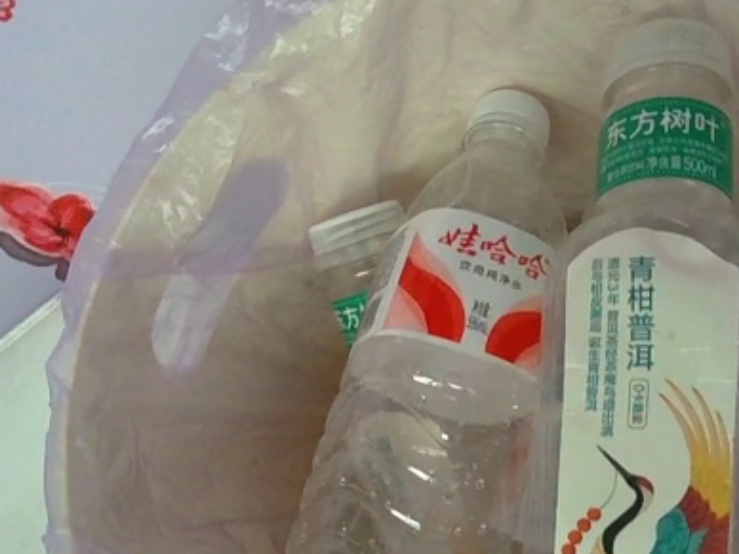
Q1. Which is at less depth: the binned bottles at (642, 455) or the bin at (223, 113)?
A1. the binned bottles

Q2. Which is at less depth: point (63, 12) or point (372, 56)?
A2. point (372, 56)

Q3. Which is at less depth: point (699, 229) or point (469, 231)?
A3. point (699, 229)

Q4. For this image, determine the depth of point (179, 233).
A4. roughly 10.2in

Q5. How far away does point (54, 377) sit from the point where this was shot?
A5. roughly 9.3in

Q6. Looking at this photo, what's the depth of point (524, 296)?
A6. roughly 9.2in

Q7. How far would I have to move to get from point (699, 229) to the binned bottles at (642, 455) in a straight line?
A7. roughly 2.5in

